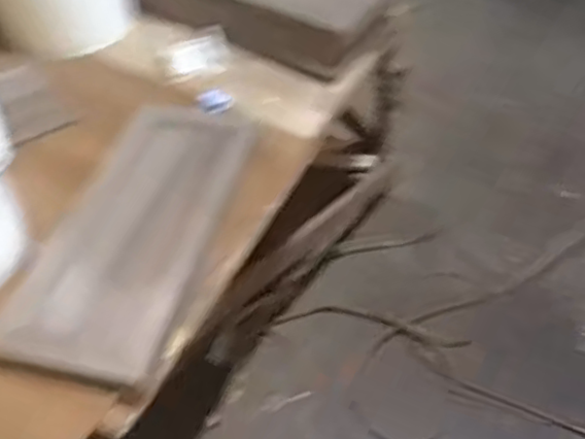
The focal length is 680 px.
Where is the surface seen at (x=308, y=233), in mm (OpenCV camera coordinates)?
(42, 36, 1792)

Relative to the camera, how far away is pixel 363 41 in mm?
1478

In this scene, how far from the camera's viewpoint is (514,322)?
1659mm

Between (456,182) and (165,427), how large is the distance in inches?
42.72

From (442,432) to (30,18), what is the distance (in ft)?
4.088

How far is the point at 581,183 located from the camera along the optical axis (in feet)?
6.431

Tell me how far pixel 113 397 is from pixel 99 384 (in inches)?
1.21

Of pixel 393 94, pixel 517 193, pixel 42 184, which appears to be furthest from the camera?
pixel 517 193

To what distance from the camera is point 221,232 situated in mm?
1060

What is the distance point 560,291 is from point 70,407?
126.5 cm

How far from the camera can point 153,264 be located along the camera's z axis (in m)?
1.010

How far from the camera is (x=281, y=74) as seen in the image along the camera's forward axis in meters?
1.309

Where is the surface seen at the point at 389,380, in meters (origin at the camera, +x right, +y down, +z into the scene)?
(0.226, 0.374, 1.576)

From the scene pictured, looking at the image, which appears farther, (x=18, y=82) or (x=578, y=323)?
(x=578, y=323)

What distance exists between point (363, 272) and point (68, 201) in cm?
77.4

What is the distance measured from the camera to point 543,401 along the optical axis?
154.8 cm

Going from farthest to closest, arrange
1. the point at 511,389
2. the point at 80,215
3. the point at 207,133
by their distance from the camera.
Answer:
1. the point at 511,389
2. the point at 207,133
3. the point at 80,215

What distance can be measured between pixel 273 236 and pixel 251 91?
519 mm

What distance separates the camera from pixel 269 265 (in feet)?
5.618

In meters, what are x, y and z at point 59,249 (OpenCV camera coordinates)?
(-0.325, 0.042, 0.970)

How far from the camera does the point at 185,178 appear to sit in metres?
1.069

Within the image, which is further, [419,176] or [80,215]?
[419,176]

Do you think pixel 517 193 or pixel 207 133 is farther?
pixel 517 193
